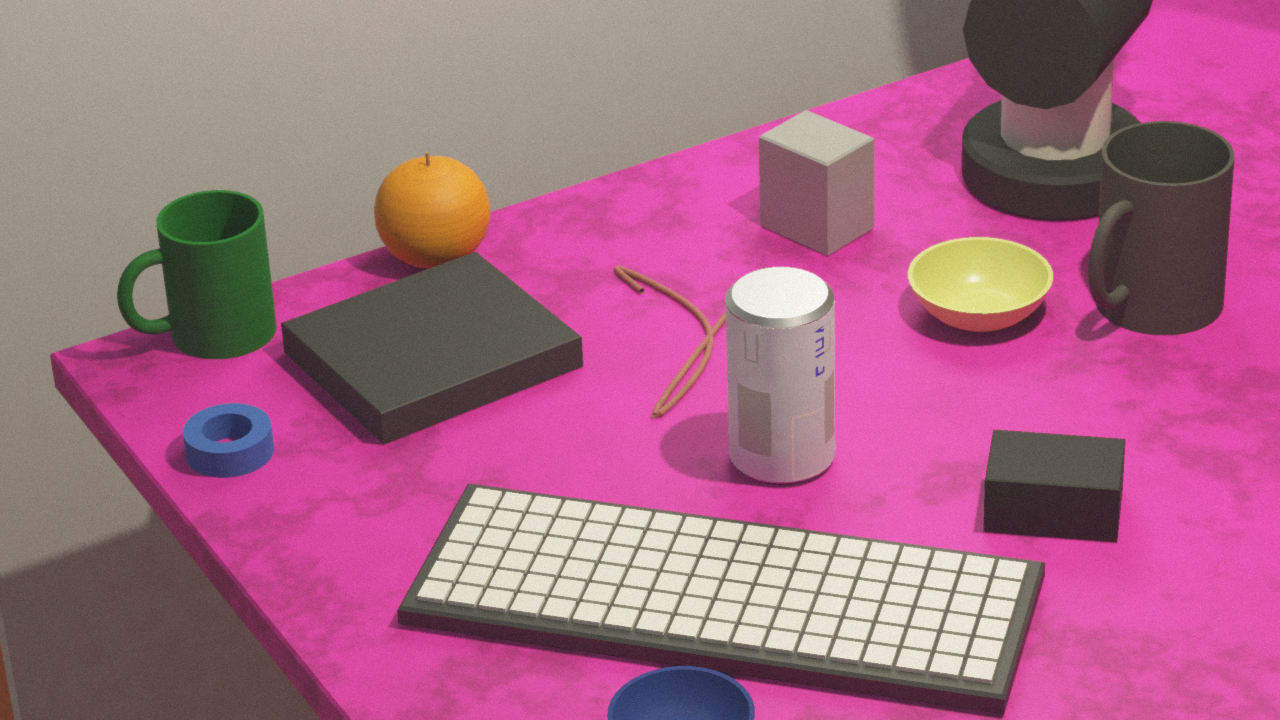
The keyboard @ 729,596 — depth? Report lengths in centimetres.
187 centimeters.
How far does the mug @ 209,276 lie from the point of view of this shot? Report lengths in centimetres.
210 centimeters.
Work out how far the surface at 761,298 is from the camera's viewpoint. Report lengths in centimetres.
195 centimeters.
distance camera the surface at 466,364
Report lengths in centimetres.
208 centimeters.
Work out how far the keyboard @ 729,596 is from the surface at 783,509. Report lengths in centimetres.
11 centimeters.
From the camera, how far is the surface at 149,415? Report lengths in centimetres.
209 centimeters.
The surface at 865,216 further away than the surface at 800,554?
Yes.
